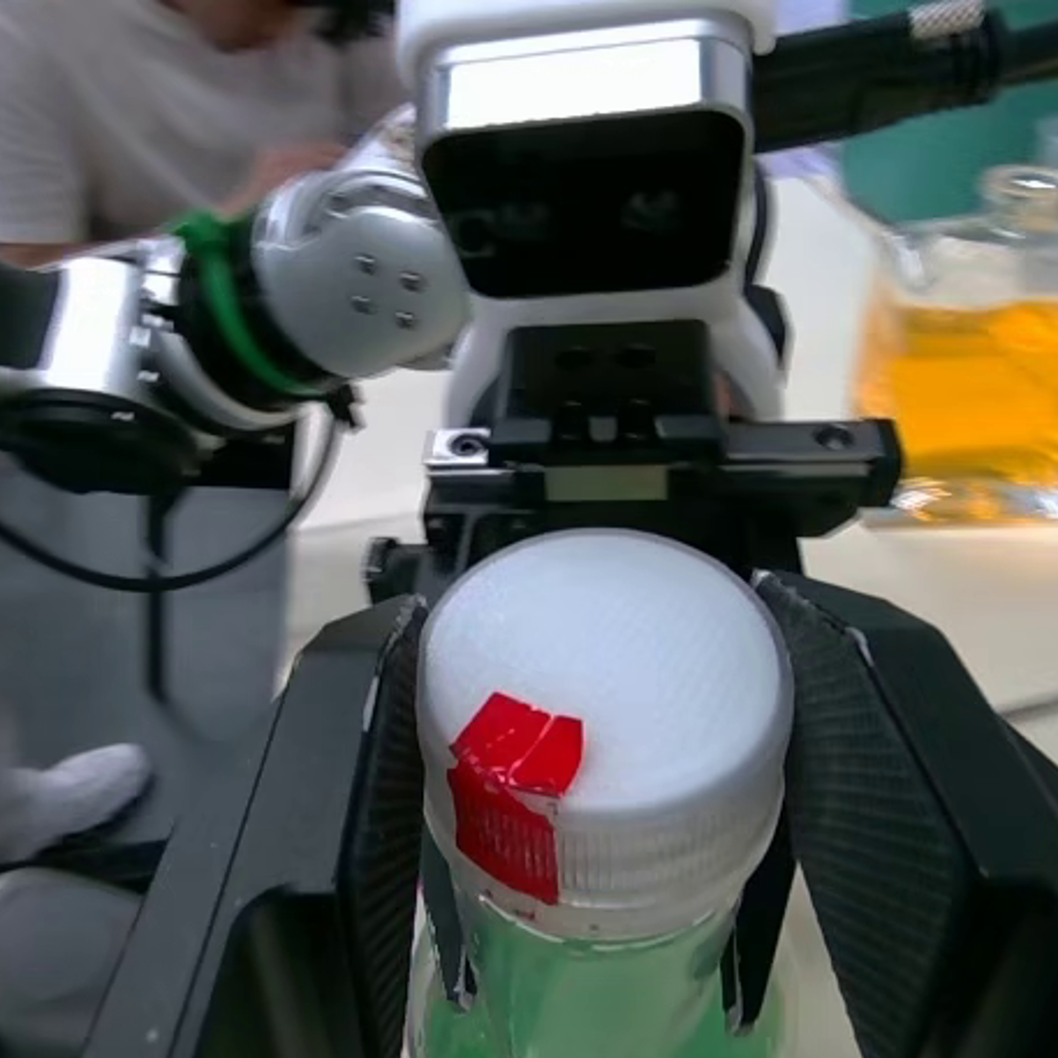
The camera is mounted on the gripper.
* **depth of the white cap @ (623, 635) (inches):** 3.5
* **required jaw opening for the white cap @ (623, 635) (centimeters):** 3.3
